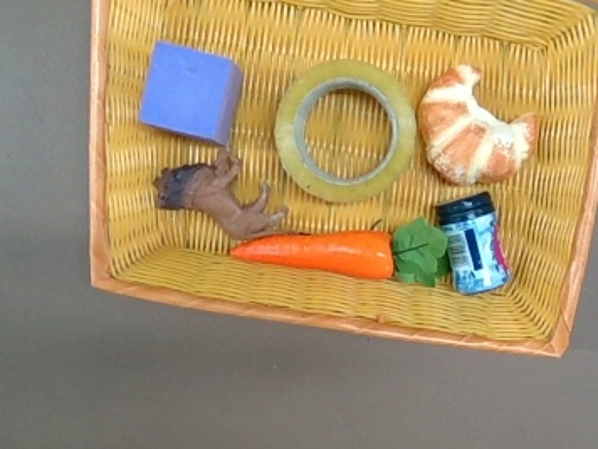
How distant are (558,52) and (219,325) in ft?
1.22

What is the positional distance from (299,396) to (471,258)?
0.662 ft

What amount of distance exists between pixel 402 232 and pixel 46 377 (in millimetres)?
355

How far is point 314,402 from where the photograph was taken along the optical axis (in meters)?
0.59

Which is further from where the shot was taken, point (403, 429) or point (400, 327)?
point (403, 429)

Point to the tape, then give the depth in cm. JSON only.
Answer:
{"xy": [345, 133], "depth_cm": 56.3}

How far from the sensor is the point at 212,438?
0.60 metres

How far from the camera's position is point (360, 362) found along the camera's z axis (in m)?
0.58

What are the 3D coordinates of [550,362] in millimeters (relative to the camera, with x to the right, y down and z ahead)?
(228, 125, 561)

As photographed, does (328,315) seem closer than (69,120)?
Yes

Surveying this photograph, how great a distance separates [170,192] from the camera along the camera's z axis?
56.3cm

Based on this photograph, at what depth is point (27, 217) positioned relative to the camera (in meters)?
0.60

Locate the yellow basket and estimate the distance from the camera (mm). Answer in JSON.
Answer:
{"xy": [568, 172], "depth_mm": 515}

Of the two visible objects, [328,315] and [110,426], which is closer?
[328,315]

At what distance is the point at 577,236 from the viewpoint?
50.1 centimetres

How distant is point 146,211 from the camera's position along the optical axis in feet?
1.88

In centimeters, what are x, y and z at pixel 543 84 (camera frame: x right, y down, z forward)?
(20.4, -11.6, 53.7)

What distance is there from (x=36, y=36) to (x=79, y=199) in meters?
0.14

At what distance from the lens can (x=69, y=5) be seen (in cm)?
58.5
